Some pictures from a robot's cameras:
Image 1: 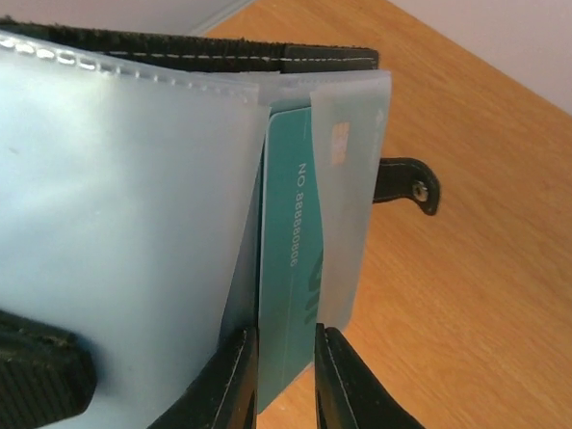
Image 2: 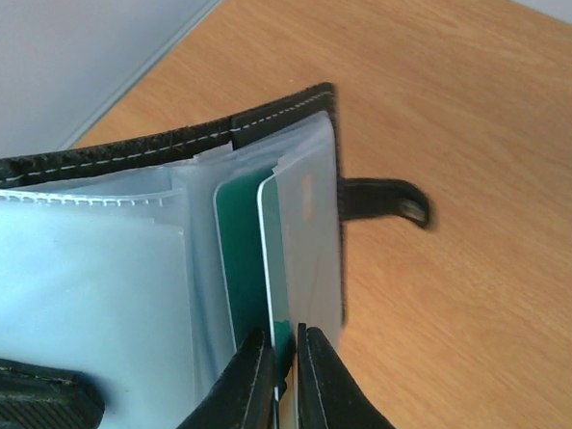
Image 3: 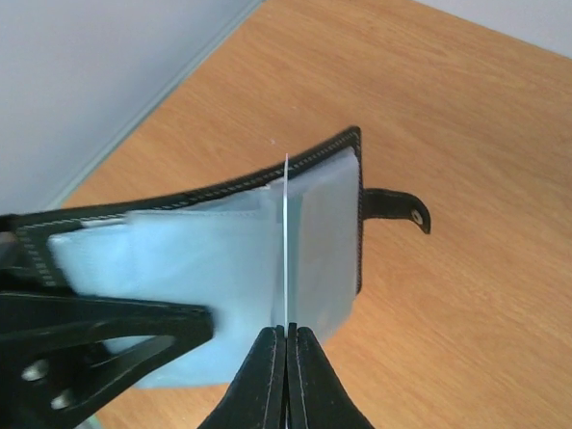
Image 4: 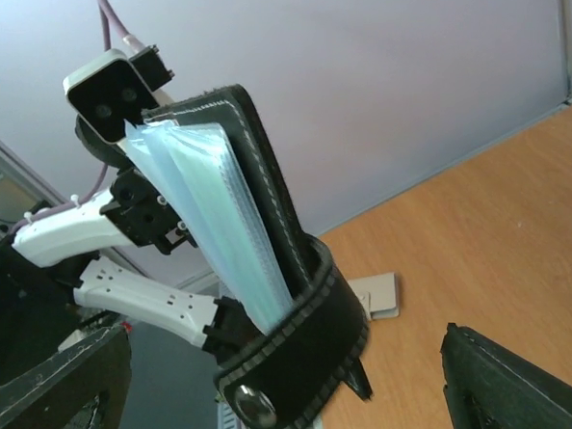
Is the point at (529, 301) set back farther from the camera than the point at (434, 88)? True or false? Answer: false
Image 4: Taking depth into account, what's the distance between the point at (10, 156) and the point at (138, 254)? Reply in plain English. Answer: Somewhere around 31.3 centimetres.
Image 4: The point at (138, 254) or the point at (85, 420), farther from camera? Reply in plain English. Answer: The point at (138, 254) is the more distant one.
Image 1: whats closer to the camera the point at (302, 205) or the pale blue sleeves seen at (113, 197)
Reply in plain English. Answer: It's the pale blue sleeves seen at (113, 197).
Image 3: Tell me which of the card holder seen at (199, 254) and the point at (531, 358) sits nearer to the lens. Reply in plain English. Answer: Closer: the card holder seen at (199, 254)
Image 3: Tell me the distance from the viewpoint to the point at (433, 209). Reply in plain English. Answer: 43.6 centimetres, roughly.
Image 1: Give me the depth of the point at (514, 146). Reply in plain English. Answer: Around 46.7 centimetres.
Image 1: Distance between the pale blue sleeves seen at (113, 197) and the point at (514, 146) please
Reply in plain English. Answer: Roughly 52.1 centimetres in a straight line.
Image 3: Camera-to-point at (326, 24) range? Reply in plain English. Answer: It's roughly 58.0 centimetres from the lens.
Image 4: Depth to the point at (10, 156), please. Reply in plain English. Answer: I'd say 68.8 centimetres.
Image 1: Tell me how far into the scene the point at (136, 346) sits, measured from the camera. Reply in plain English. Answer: 6.7 centimetres from the camera.
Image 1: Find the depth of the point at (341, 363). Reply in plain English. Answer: 7.1 centimetres, roughly.
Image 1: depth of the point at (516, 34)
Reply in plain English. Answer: It's about 47.5 centimetres away.
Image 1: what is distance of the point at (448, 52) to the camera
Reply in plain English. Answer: Depth: 53.3 centimetres.
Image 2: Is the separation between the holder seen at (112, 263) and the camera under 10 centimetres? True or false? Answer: true
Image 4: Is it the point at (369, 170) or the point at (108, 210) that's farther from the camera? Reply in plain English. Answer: The point at (369, 170) is further away.
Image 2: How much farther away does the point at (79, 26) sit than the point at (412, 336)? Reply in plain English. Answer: Approximately 13.9 centimetres.
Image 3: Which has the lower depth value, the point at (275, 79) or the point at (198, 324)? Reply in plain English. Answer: Closer: the point at (198, 324)
